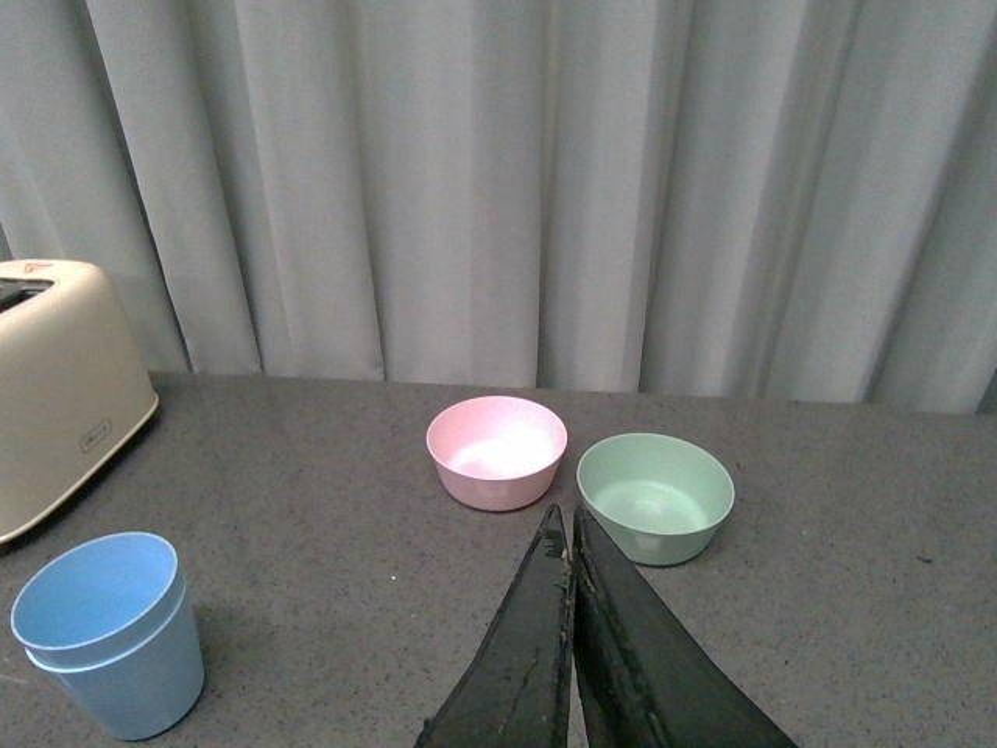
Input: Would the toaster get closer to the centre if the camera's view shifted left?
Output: yes
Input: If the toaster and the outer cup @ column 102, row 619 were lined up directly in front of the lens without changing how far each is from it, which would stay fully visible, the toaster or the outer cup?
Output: the outer cup
